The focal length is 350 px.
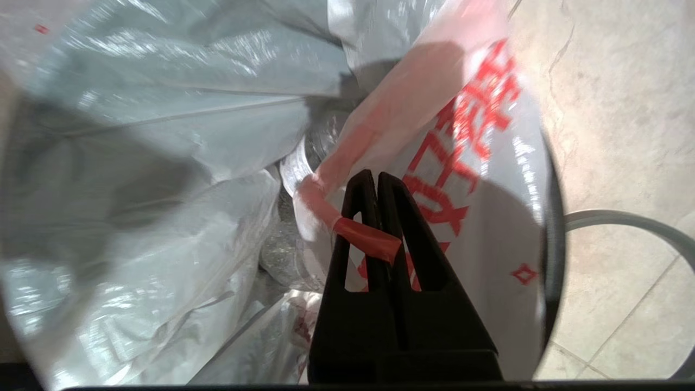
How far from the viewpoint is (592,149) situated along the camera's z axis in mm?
374

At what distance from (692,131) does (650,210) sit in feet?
0.29

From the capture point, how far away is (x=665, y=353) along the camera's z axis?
0.40 metres

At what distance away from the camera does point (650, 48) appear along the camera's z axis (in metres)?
0.35

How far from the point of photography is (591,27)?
355 mm

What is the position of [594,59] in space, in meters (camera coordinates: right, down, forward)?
(0.258, -0.140, 0.359)

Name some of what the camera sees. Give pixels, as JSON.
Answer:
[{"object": "full trash bag", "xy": [163, 135]}, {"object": "clear bottle", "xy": [296, 173]}]

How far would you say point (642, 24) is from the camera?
0.35 m

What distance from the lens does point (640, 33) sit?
0.35 m

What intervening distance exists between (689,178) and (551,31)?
217 millimetres

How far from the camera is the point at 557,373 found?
0.42 metres

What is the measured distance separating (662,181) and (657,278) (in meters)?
0.11

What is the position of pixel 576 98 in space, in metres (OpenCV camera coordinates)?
(0.245, -0.101, 0.367)

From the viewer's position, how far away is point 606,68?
1.180ft

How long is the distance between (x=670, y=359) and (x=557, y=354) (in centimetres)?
12.3
